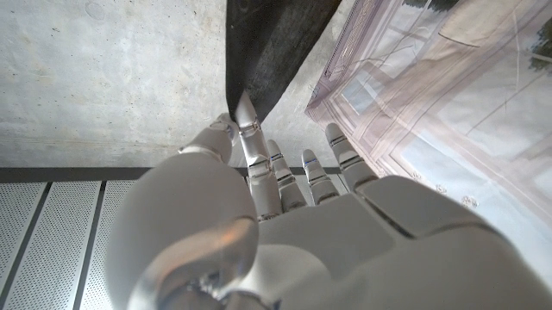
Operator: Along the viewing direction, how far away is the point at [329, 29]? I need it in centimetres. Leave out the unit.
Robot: 93.6
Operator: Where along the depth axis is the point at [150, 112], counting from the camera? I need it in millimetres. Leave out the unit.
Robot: 933
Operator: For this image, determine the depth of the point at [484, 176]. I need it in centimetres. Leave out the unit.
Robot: 39.4
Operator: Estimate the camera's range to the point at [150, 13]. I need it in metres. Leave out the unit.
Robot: 0.681
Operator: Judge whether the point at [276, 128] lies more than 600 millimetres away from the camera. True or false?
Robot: True.
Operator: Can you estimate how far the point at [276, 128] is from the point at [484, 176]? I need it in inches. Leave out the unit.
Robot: 40.2
